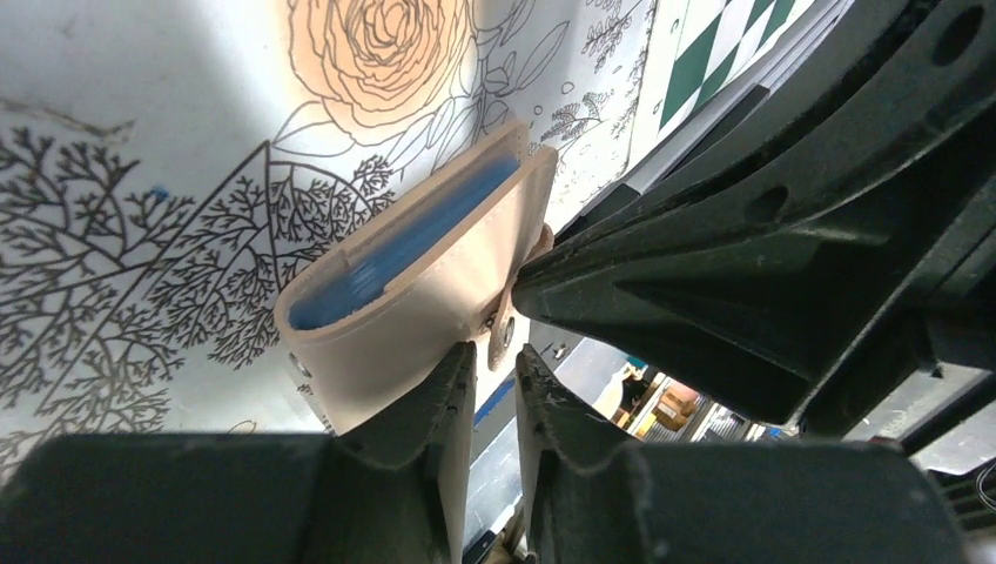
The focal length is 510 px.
(1) Can you confirm the wallet lies to the right of the end effector?
1. No
2. Yes
Solution: 1
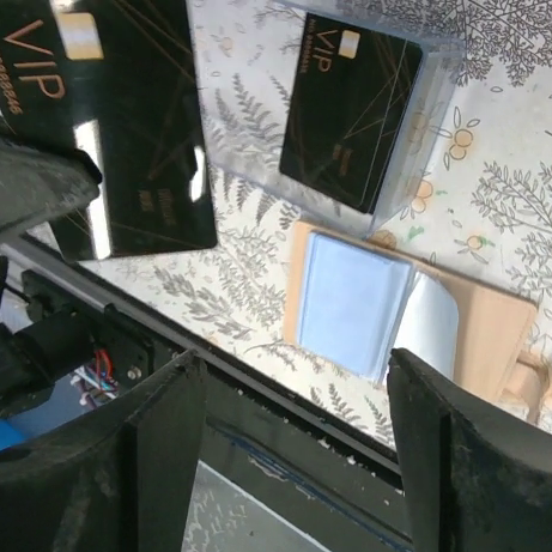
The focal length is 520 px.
(2) Can you confirm the black credit card near column 359, row 65 lies to the right of the end effector?
1. Yes
2. No
Solution: 1
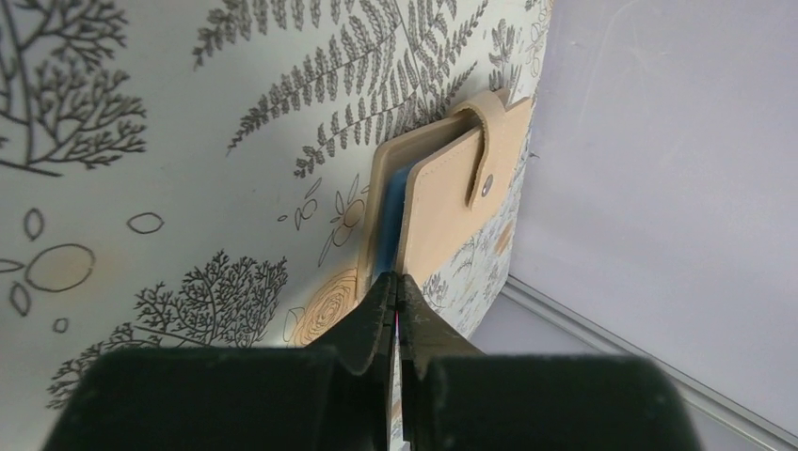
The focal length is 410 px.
(3) Can you confirm the card holder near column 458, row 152 lies to the right of the end effector?
1. No
2. Yes
Solution: 2
